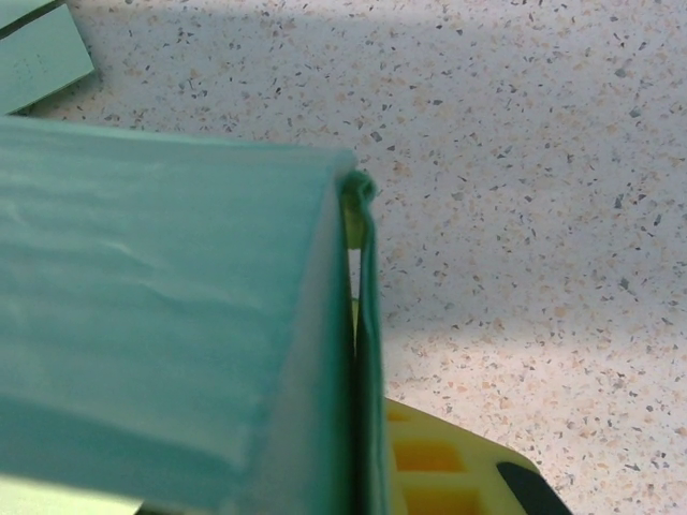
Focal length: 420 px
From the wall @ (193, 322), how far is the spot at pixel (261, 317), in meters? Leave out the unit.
0.022
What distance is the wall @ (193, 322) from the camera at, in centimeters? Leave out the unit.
13.4
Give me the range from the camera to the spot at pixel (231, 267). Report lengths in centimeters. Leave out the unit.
14.6
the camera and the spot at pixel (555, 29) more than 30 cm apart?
no
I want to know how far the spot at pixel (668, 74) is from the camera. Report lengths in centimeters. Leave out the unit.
16.6
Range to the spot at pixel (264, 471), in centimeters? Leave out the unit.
6.3
